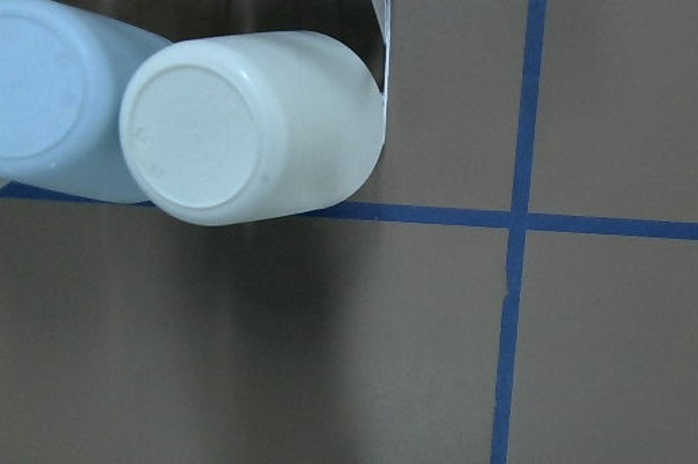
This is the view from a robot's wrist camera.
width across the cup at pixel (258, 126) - 6 cm
